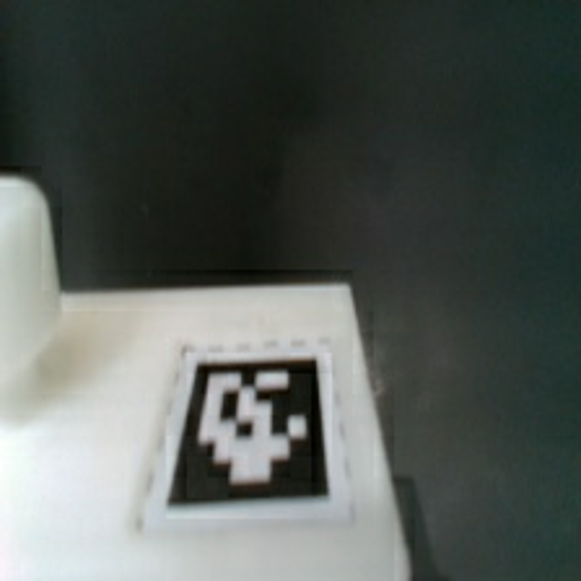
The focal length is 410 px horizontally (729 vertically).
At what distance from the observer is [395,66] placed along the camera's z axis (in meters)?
0.123

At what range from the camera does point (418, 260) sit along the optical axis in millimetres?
137

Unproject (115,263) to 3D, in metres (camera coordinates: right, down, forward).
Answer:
(-0.059, -0.004, 0.135)

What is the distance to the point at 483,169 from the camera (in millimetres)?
130

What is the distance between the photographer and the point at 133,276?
137 mm

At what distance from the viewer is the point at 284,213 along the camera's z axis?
0.435 ft

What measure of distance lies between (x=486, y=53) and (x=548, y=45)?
19 mm

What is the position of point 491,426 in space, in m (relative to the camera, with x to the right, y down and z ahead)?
(0.073, 0.029, 0.152)

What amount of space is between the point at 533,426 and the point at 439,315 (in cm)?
4.6

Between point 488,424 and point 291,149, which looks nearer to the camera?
point 291,149

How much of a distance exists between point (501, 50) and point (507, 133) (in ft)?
0.048

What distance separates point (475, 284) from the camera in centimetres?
13.9

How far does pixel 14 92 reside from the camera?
4.84 inches

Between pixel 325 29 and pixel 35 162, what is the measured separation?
0.092 metres

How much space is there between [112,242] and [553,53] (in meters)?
0.141

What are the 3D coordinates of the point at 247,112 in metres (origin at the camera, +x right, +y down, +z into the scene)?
(-0.014, -0.030, 0.125)

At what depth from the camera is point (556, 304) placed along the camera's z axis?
141mm

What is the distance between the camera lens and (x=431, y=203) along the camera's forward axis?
0.133 metres
